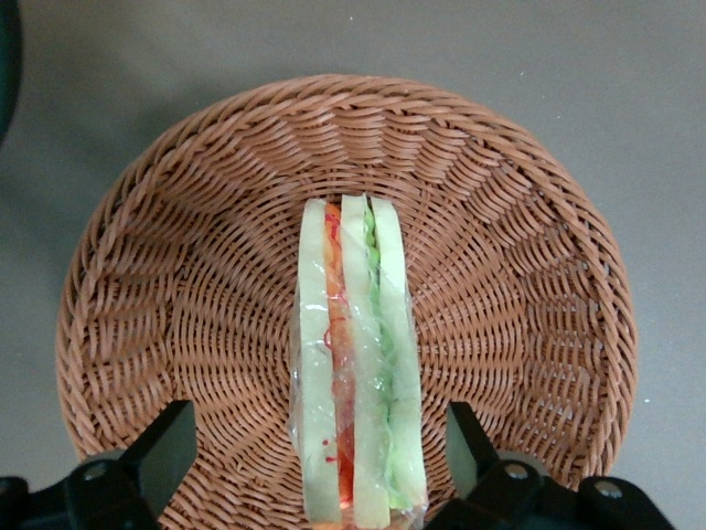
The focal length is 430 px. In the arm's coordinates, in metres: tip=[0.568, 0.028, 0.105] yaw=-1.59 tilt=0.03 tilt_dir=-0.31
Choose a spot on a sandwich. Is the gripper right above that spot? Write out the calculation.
Sandwich: at (355, 374)
Spot straight below the gripper: (325, 399)
Error right in the picture ≈ 0.013 m
Error up in the picture ≈ 0.006 m
Picture right, in the arm's axes = (cos(yaw), sin(yaw)) = (cos(-1.59), sin(-1.59)) = (-0.019, -1.000)
Picture up, in the arm's axes = (-sin(yaw), cos(yaw)) = (1.000, -0.019)
Move = error right * picture right + error up * picture up = 0.013 * (-0.019, -1.000) + 0.006 * (1.000, -0.019) = (0.006, -0.013) m
Goal = tip + move = (0.568, 0.028) + (0.006, -0.013) = (0.574, 0.015) m
Distance to move = sqrt(0.006^2 + (-0.013)^2) = 0.014 m
Lined up (within 0.02 m)? 0.014 < 0.02, so yes
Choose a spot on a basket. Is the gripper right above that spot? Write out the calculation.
Basket: at (167, 276)
Spot straight below the gripper: (325, 399)
Error right in the picture ≈ -0.096 m
Error up in the picture ≈ 0.037 m
Picture right, in the arm's axes = (cos(yaw), sin(yaw)) = (cos(-1.59), sin(-1.59)) = (-0.019, -1.000)
Picture up, in the arm's axes = (-sin(yaw), cos(yaw)) = (1.000, -0.019)
Move = error right * picture right + error up * picture up = -0.096 * (-0.019, -1.000) + 0.037 * (1.000, -0.019) = (0.039, 0.095) m
Goal = tip + move = (0.568, 0.028) + (0.039, 0.095) = (0.607, 0.123) m
Distance to move = sqrt(0.039^2 + 0.095^2) = 0.103 m
Lined up (within 0.02 m)? 0.103 >= 0.02, so no
